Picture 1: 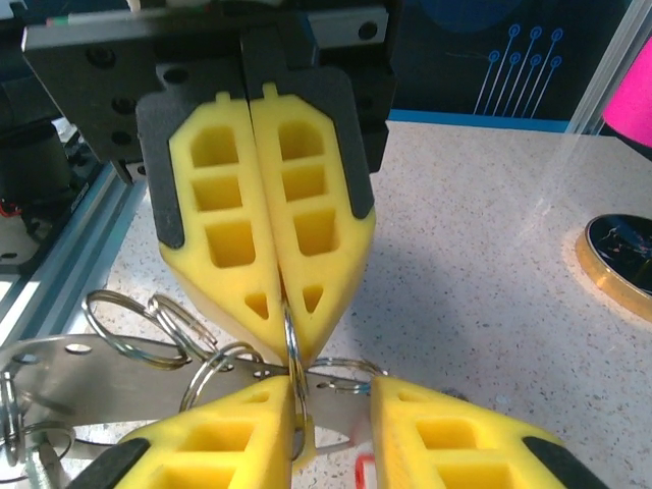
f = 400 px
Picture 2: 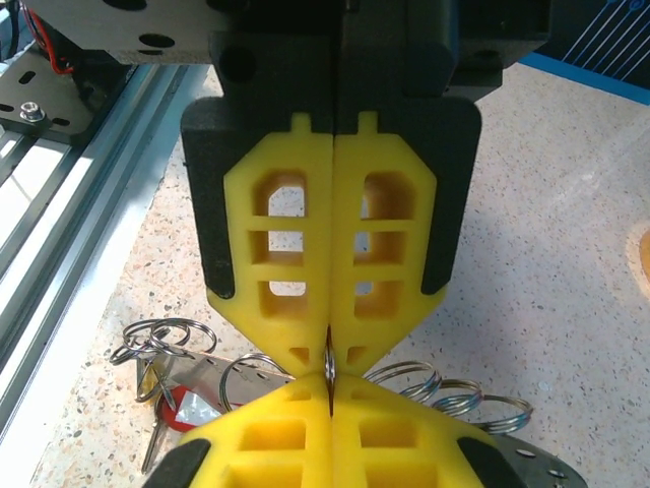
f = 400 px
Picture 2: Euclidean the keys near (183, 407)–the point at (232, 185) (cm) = 15.8
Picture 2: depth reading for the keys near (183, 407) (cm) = 19.2
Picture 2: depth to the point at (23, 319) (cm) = 20.8
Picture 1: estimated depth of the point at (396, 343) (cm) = 29.3
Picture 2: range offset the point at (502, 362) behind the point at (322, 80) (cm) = 20.3
